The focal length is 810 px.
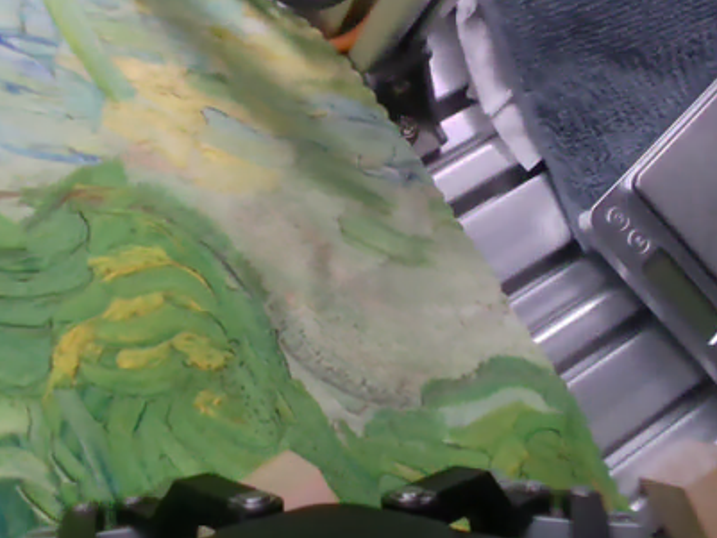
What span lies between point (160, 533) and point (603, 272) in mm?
235

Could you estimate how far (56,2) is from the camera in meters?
0.293

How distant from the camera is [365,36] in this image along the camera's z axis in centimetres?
26.5

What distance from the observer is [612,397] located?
0.339 metres

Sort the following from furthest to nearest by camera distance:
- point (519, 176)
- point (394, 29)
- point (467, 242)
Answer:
1. point (519, 176)
2. point (467, 242)
3. point (394, 29)

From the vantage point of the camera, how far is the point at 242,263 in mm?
302

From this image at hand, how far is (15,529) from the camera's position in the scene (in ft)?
0.911

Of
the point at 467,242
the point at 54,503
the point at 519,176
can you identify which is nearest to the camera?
the point at 54,503

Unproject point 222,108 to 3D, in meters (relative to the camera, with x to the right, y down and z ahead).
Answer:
(-0.051, -0.061, 0.303)

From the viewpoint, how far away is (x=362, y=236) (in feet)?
1.018

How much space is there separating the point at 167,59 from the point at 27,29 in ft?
0.164

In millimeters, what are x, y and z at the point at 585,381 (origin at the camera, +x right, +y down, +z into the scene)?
(94, 46, 337)

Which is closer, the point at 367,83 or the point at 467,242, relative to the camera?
the point at 367,83

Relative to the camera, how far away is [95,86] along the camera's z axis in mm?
294

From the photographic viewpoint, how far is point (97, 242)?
0.954 ft

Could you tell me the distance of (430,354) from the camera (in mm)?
316

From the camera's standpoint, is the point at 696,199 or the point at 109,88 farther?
the point at 696,199

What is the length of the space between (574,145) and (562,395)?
0.103 metres

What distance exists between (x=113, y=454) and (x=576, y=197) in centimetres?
20.8

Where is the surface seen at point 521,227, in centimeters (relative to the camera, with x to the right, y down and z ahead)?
(6.8, -1.7, 33.6)

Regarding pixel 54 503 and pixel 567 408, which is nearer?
pixel 54 503

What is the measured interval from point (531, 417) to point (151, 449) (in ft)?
0.483

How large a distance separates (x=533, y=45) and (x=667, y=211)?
0.283 feet
